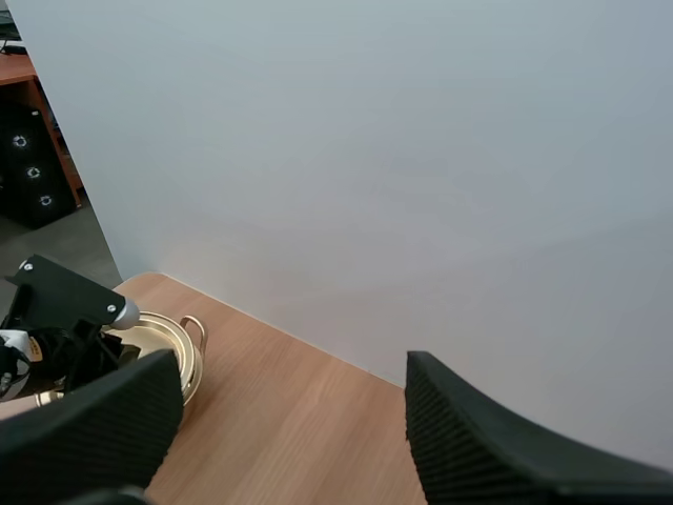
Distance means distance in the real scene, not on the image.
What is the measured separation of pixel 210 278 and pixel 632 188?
1.966 ft

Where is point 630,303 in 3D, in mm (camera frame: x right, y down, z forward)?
(268, 43, 371)

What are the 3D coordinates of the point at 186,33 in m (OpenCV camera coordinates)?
(-0.170, -0.250, 0.451)

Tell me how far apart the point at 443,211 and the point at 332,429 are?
1.065ft

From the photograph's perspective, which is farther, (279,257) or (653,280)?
(279,257)

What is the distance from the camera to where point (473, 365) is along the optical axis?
50.9 cm

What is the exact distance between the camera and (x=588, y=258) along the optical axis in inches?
14.54

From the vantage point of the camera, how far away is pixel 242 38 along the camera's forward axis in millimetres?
421

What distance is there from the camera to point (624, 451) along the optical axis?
463 mm

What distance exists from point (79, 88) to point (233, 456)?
22.37 inches

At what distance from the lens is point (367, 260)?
50.3 cm

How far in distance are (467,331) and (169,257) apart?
1.731 ft

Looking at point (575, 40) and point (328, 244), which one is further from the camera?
point (328, 244)

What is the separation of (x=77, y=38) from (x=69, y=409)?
643mm

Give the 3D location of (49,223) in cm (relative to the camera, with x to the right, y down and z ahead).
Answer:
(-157.7, -18.1, 220.1)

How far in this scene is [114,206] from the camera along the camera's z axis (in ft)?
2.409

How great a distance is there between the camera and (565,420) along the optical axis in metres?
0.481

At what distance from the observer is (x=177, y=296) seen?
2.407 ft

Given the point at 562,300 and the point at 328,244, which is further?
the point at 328,244

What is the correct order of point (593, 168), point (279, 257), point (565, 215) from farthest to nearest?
point (279, 257)
point (565, 215)
point (593, 168)

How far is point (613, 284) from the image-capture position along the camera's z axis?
371 mm

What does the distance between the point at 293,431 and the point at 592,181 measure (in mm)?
447

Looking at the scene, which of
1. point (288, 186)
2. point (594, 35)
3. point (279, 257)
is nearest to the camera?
point (594, 35)
